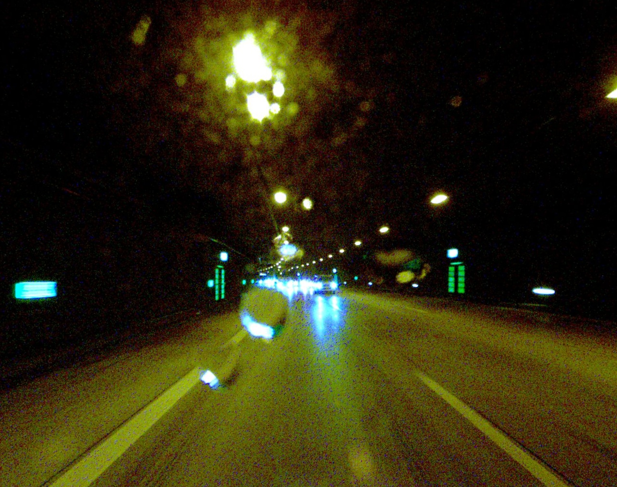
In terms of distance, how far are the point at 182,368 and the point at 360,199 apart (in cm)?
1239

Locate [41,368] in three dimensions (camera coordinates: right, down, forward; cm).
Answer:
(-507, 236, 814)

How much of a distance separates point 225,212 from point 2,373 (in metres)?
16.0

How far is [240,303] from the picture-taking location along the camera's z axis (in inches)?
1254

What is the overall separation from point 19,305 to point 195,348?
4.03m

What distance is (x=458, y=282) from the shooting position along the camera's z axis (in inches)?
1161

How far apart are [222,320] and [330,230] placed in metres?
14.8

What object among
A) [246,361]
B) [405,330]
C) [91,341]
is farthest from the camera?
[405,330]

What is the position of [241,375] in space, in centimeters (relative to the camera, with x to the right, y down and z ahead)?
(-118, 234, 760)

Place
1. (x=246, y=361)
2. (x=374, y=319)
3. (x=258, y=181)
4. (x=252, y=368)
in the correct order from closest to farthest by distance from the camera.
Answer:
(x=252, y=368) < (x=246, y=361) < (x=258, y=181) < (x=374, y=319)

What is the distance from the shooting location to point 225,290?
3310 centimetres

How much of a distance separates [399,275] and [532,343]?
35.2m

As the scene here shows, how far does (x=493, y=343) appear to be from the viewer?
10.3m

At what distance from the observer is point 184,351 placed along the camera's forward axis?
10.6 metres

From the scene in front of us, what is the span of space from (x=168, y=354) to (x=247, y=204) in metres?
11.3

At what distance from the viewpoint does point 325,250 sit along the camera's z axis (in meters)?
53.5

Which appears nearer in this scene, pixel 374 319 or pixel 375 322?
pixel 375 322

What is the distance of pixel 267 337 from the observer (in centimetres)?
1262

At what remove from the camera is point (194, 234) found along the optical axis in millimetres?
22958

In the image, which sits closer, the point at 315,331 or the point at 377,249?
the point at 315,331

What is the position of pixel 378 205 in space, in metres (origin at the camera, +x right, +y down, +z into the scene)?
(3.18, -1.73, 20.50)

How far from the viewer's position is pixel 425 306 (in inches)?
891

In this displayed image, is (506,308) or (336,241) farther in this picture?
(336,241)
